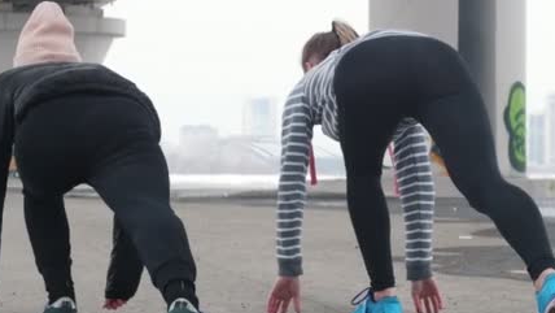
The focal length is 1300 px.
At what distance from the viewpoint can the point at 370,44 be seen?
536cm

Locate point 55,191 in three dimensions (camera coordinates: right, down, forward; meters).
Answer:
(-0.89, 0.14, 5.18)

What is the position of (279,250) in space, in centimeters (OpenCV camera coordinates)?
(1, 40, 560)

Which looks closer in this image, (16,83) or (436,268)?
(16,83)

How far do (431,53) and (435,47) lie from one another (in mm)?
63

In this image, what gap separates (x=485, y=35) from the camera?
91.9ft

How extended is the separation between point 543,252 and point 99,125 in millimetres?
1706

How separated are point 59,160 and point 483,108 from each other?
5.50 ft

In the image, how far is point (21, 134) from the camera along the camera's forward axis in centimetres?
500

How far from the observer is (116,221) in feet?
17.4

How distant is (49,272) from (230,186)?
1396 inches

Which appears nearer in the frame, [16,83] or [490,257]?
[16,83]

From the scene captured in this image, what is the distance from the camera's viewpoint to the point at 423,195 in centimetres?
600

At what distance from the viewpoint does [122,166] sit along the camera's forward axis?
4.76m

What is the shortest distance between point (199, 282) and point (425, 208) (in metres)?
2.19

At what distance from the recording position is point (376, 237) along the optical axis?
5.82 meters

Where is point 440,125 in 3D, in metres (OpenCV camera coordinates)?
(0.64, -0.12, 5.10)

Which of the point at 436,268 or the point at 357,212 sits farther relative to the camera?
the point at 436,268

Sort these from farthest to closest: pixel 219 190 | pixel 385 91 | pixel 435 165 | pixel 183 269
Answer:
pixel 219 190
pixel 435 165
pixel 385 91
pixel 183 269

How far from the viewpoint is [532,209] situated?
15.9 ft

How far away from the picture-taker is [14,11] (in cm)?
4592

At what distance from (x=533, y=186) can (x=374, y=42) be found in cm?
2289

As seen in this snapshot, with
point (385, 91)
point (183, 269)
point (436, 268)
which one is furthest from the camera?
point (436, 268)
